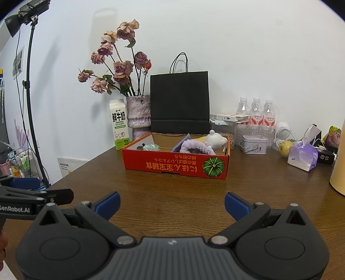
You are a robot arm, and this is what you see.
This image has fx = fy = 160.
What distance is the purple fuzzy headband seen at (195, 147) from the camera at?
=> 17.2 inches
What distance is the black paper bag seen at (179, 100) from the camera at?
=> 25.1 inches
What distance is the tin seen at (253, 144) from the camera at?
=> 23.3 inches
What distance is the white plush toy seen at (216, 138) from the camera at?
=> 17.3 inches
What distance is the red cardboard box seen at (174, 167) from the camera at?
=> 18.2 inches
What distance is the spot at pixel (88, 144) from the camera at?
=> 39.4 inches
